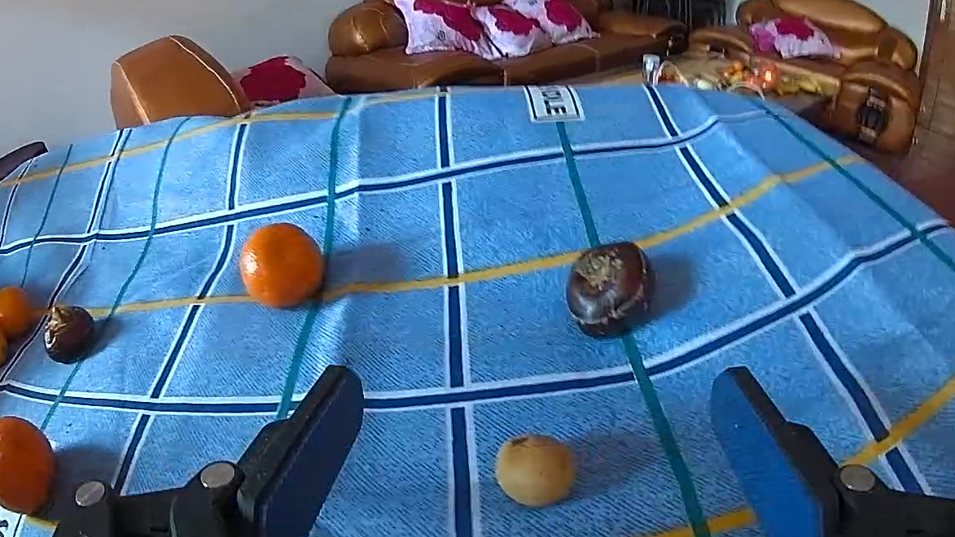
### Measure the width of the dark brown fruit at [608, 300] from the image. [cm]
about 4.0 centimeters

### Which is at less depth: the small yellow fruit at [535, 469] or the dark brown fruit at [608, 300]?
the small yellow fruit

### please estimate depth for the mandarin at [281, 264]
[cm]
about 23.0 centimeters

